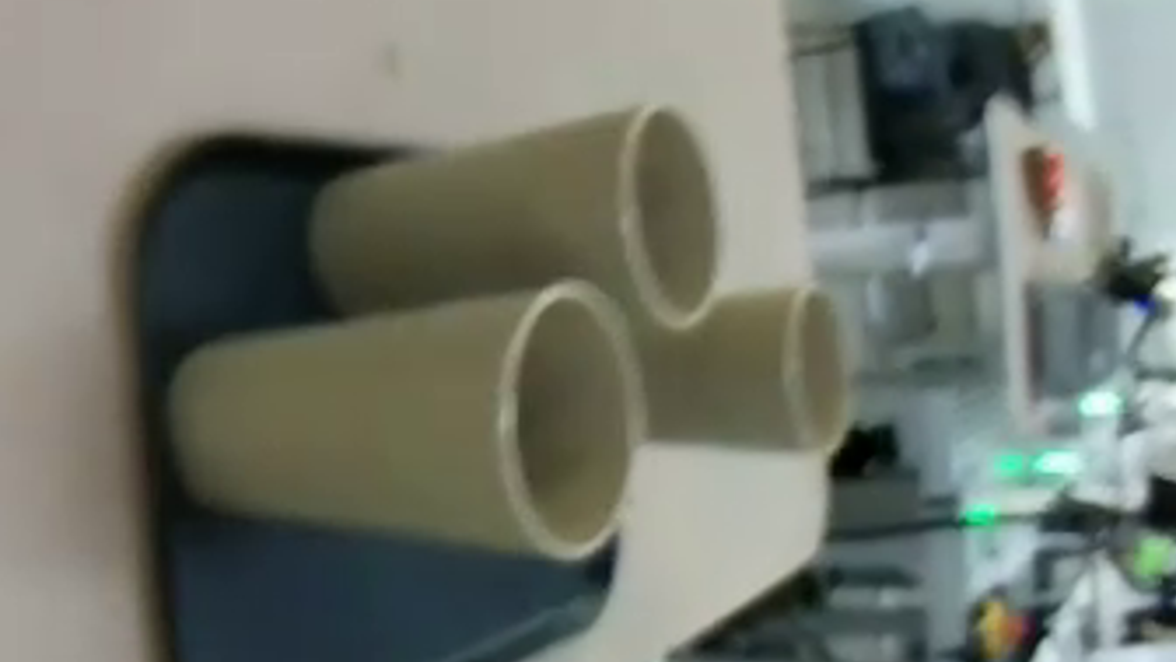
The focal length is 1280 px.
gripper opening for the cups (cm) ... 7.4
the cups maximum length (cm) ... 16.7
depth reading for the cups (cm) ... 38.1
